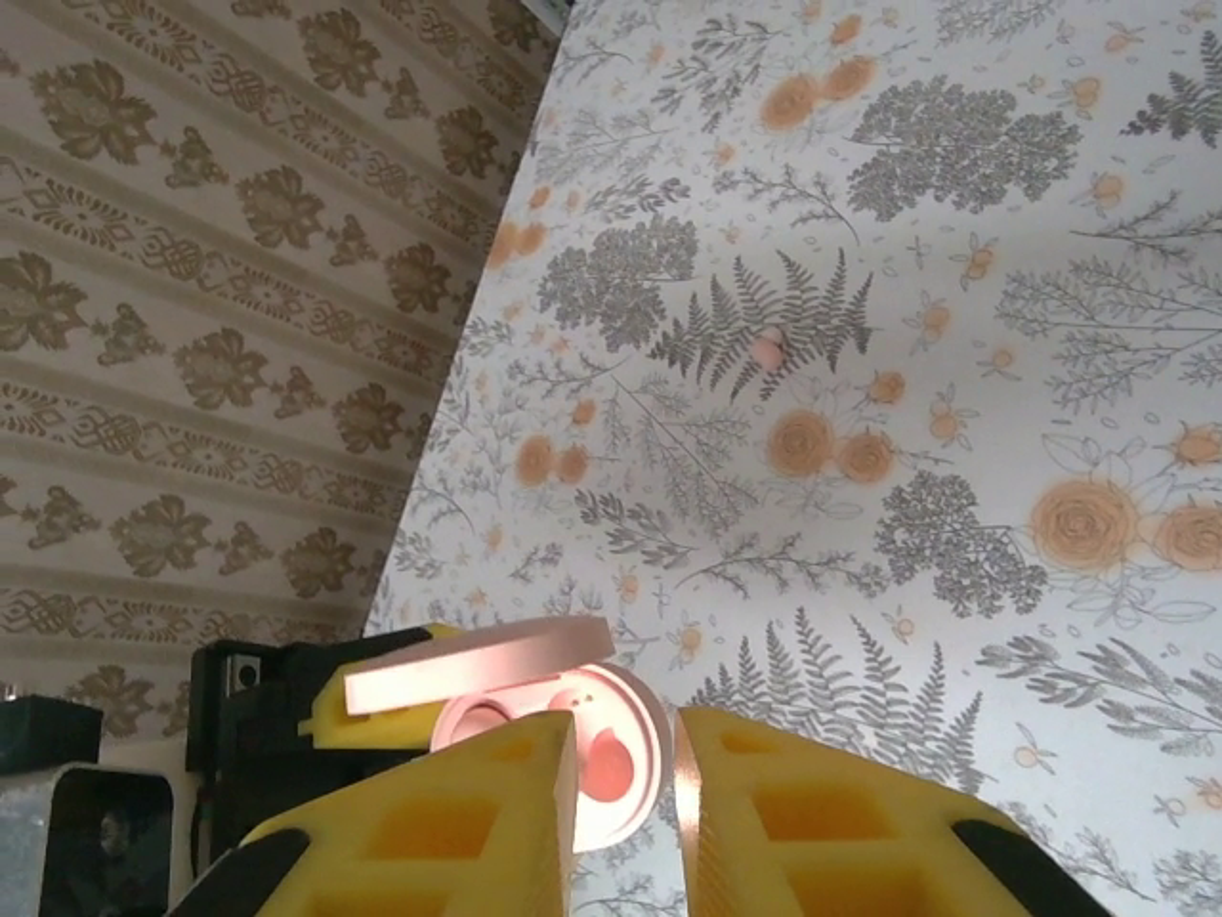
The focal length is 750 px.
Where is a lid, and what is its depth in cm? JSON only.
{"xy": [524, 650], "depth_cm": 13.5}
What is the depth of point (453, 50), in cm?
69.5
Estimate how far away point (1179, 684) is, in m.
0.293
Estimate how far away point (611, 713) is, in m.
0.162
